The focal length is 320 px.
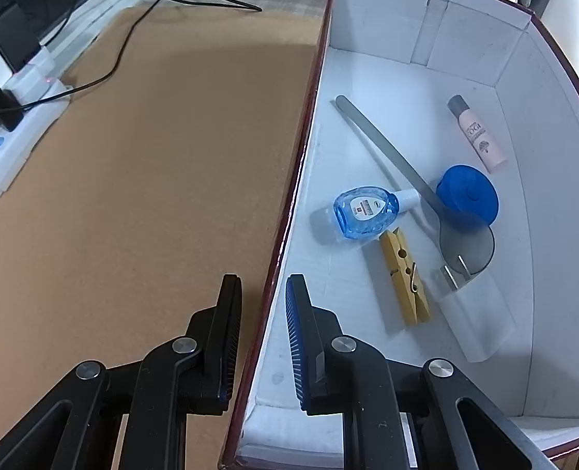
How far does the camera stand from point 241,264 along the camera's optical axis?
190 millimetres

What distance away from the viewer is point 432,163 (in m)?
0.22

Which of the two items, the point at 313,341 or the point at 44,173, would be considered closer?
the point at 313,341

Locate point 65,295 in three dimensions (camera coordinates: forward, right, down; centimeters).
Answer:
(17.5, -15.1, 4.6)

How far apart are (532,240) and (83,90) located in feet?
1.40

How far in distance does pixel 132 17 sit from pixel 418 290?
0.43m

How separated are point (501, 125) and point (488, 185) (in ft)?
0.32

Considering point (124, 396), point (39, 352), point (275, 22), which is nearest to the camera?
point (124, 396)

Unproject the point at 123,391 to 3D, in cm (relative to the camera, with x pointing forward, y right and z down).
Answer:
(6.5, -4.0, 4.1)

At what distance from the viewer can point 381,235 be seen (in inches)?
7.53

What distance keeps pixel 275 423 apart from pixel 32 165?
0.28 metres

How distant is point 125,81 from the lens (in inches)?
9.86

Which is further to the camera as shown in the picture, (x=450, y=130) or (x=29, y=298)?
(x=450, y=130)

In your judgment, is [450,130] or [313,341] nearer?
[313,341]

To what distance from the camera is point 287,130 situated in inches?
8.96

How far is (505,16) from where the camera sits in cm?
18.1

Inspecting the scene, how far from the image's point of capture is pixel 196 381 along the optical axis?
0.232ft

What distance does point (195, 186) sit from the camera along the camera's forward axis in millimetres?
209

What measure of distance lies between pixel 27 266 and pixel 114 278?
8.4cm

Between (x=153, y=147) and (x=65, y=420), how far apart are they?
20.9cm

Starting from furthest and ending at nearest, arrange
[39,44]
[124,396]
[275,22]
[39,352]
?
[275,22], [39,44], [39,352], [124,396]

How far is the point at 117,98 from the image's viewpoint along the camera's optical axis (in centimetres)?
24.1

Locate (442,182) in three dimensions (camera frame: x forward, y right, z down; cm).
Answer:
(19.9, 10.6, -3.4)
